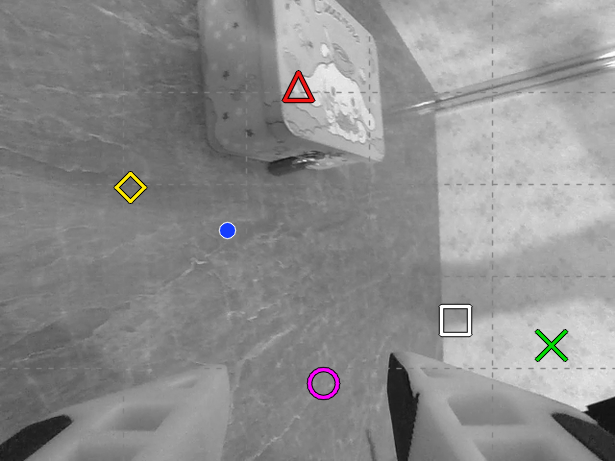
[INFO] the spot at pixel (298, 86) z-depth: 26.0 centimetres
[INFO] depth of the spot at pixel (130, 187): 23.2 centimetres
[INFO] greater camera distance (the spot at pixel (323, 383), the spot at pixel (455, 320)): the spot at pixel (455, 320)
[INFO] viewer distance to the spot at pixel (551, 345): 70.6 centimetres
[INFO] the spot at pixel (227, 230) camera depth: 29.8 centimetres
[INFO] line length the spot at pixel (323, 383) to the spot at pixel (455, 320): 51.7 centimetres
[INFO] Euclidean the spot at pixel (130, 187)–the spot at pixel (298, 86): 13.0 centimetres
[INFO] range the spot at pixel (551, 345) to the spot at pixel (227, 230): 70.1 centimetres
